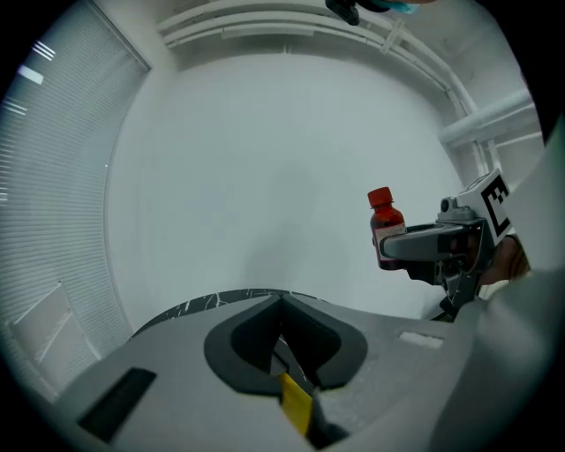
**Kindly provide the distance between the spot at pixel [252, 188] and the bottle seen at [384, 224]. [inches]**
I'd say 28.0 inches.

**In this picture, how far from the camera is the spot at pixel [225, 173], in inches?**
Looks like 29.1 inches.

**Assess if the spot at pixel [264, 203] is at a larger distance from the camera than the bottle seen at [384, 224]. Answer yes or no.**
Yes.

